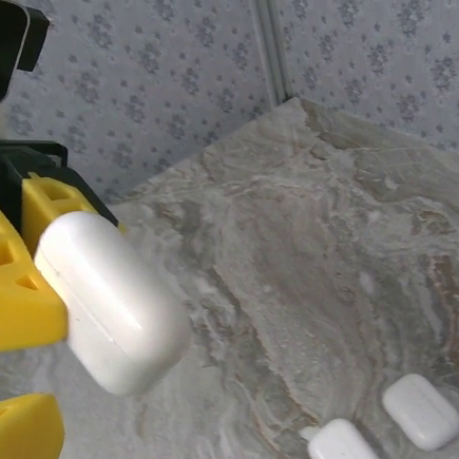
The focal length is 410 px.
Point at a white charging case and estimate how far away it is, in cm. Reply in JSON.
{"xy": [129, 332], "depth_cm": 11.6}
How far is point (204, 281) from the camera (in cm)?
52.1
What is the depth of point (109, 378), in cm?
12.5
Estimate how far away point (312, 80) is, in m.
0.79
